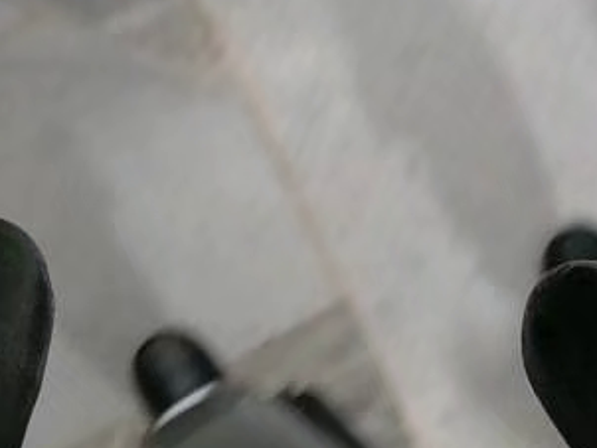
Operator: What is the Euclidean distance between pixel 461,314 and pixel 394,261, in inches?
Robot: 2.7 inches
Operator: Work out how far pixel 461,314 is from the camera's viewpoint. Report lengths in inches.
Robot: 25.5 inches
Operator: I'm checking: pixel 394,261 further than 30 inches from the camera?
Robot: No
